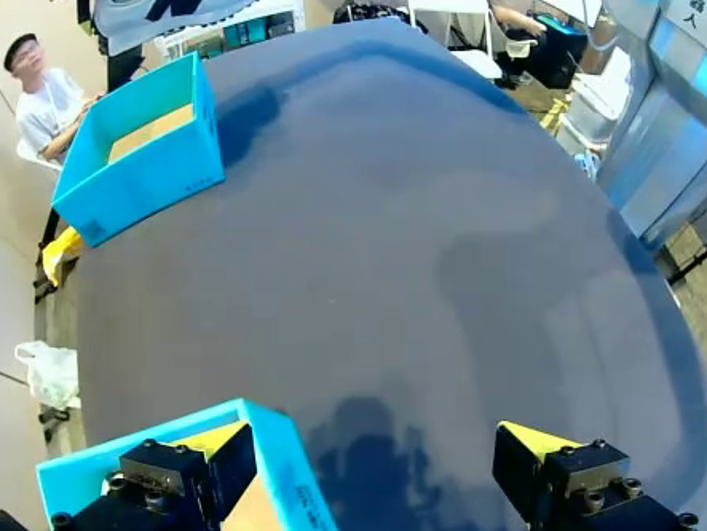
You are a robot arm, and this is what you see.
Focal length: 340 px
- Depth to the point at (538, 318), please. I need it in centimeters. A rough figure will do.
- Around 39 cm.
- What depth would a depth sensor at the camera report for the point at (591, 158)? I need it in centimeters. A rough figure will do.
- Around 109 cm.
- Which is at a greater distance from the camera, the point at (594, 200) or the point at (604, 300)?
- The point at (594, 200).
- what is distance of the point at (390, 168) to the camera
I need it in centimeters. A rough figure will do.
- Around 54 cm.
